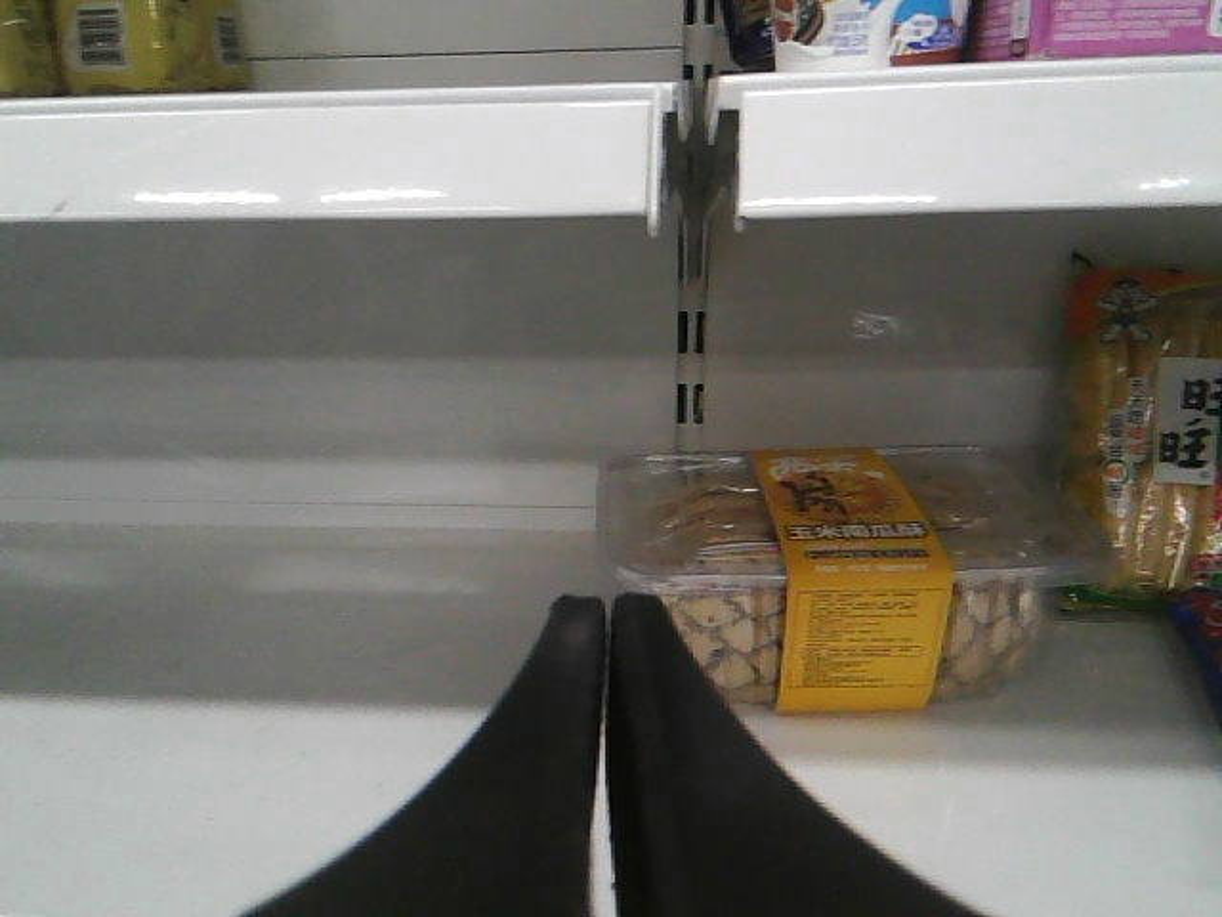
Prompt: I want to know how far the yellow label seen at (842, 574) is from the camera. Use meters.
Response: Close to 0.422 m.

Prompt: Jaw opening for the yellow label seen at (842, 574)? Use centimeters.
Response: Roughly 7.4 cm.

